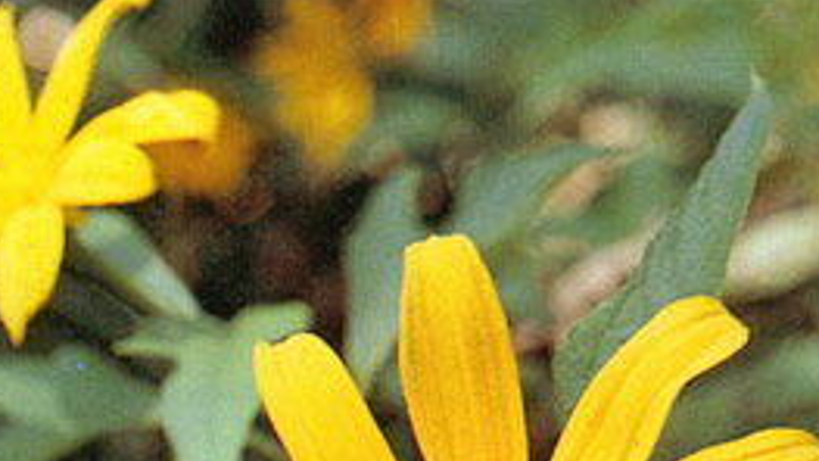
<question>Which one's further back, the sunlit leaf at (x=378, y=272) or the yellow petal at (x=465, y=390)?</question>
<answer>the sunlit leaf</answer>
